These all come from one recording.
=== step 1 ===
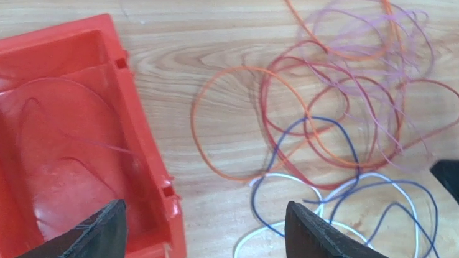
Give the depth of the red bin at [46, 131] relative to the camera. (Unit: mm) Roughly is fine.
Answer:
314 millimeters
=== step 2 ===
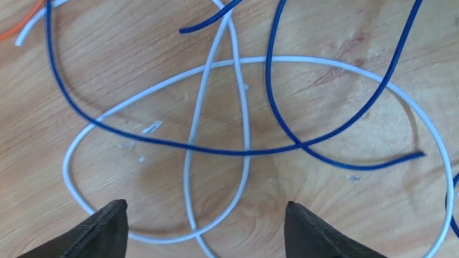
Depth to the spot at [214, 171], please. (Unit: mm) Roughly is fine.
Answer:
157 millimeters
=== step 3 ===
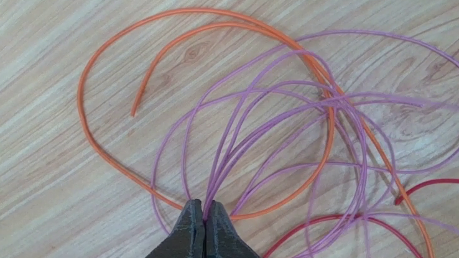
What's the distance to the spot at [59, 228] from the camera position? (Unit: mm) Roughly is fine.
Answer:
202 millimeters
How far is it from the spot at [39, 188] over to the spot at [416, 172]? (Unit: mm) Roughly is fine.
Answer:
185 millimeters
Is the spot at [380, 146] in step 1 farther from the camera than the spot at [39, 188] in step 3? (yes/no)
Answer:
Yes
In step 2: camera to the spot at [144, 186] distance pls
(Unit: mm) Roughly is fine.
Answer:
159 millimeters
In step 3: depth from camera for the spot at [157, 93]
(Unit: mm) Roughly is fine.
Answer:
196 millimeters
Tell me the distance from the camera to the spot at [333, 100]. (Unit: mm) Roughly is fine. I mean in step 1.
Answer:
391 millimeters
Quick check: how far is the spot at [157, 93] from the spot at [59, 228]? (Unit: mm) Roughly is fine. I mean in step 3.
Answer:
88 millimeters
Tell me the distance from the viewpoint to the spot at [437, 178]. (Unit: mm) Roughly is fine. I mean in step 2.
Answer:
153 millimeters
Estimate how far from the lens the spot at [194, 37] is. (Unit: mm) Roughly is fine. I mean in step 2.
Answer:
146 millimeters
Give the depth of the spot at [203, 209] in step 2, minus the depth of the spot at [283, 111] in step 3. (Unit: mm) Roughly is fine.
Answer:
-31 millimeters
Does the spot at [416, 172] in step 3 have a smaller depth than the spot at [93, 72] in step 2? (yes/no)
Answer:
No
